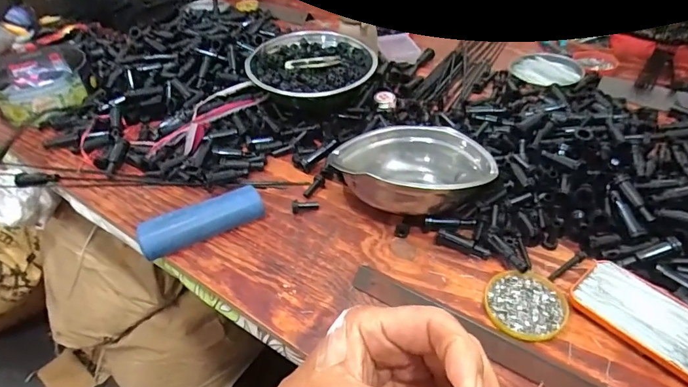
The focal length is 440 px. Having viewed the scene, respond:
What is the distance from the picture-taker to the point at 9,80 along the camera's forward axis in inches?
34.75

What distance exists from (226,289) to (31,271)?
0.782 m

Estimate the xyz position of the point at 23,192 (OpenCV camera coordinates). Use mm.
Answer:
(-573, -1, 793)

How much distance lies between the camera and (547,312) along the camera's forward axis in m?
0.480

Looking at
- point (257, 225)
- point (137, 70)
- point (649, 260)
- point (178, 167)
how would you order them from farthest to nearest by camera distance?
point (137, 70) > point (178, 167) > point (257, 225) > point (649, 260)

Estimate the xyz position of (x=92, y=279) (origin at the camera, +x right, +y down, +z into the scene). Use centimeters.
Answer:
(-51.9, 17.8, 91.4)

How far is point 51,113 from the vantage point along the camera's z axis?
82.4cm

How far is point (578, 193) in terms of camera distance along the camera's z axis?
1.838ft

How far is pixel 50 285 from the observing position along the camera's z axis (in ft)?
3.270

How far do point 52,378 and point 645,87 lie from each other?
1.594 metres

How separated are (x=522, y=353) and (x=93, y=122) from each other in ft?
2.533

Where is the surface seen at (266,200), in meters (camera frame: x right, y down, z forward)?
(-0.112, 0.010, 0.644)

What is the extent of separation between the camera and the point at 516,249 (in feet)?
1.795

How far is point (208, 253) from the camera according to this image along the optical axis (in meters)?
0.579

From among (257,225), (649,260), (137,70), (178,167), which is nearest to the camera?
(649,260)

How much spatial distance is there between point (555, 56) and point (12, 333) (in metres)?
1.721

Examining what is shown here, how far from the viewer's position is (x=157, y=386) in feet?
3.548

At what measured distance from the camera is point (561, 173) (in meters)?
0.598

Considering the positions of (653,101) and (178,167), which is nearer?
(178,167)

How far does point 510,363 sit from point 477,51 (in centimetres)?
73.9

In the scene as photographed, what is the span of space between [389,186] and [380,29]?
0.613m

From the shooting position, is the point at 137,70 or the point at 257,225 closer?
the point at 257,225

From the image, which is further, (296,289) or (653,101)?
(653,101)
